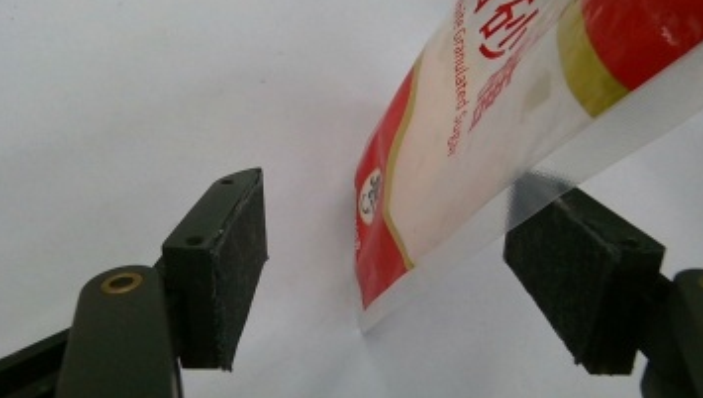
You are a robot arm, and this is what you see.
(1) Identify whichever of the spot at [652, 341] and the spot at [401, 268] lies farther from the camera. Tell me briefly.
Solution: The spot at [401, 268], I'd say.
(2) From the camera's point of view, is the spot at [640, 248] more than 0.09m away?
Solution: nope
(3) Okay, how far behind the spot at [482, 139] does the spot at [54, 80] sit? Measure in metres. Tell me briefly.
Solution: The spot at [54, 80] is 0.089m farther back.
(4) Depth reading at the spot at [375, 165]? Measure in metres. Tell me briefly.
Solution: 0.170m.
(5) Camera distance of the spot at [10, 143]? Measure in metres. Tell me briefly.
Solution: I'd say 0.179m.
